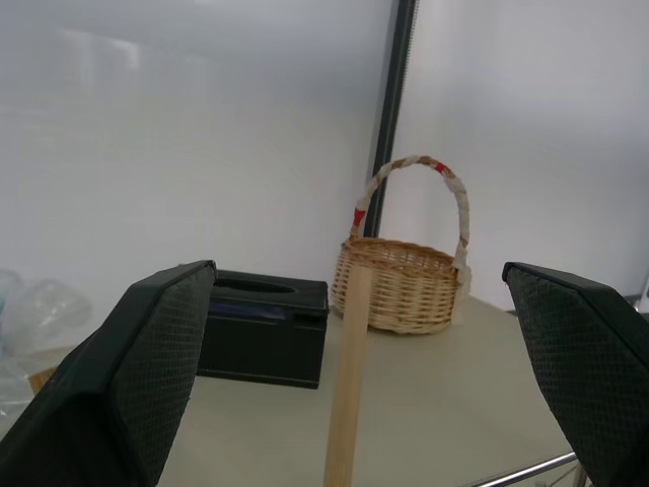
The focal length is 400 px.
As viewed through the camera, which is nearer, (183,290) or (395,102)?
(183,290)

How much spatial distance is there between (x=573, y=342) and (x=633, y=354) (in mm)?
13

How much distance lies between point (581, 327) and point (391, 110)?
2.695ft

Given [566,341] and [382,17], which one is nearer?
[566,341]

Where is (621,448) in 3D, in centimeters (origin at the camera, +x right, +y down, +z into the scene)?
(4.8, 3.3, 6.4)

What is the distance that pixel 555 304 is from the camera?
81mm

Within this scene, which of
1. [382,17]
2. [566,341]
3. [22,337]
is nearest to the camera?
[566,341]

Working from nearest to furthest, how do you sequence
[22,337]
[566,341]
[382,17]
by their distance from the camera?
[566,341]
[22,337]
[382,17]

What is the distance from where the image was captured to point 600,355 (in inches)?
2.68

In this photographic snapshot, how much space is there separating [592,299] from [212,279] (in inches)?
3.27

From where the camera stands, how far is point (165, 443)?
7.3 cm

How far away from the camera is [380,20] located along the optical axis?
79.7 centimetres

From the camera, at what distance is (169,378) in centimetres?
7.4

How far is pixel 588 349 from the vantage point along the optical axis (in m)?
0.071

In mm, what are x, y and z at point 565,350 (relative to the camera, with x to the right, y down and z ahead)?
(47, 21, 78)

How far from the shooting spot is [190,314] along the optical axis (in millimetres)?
84

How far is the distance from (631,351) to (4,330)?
1.583 feet

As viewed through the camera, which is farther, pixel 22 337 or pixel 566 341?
pixel 22 337

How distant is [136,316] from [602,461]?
0.271ft

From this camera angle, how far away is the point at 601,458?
2.67 inches

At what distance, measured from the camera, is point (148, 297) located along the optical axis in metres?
0.071

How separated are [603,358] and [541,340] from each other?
0.76 inches

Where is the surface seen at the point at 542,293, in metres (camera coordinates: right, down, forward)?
(0.046, 0.011, 0.086)
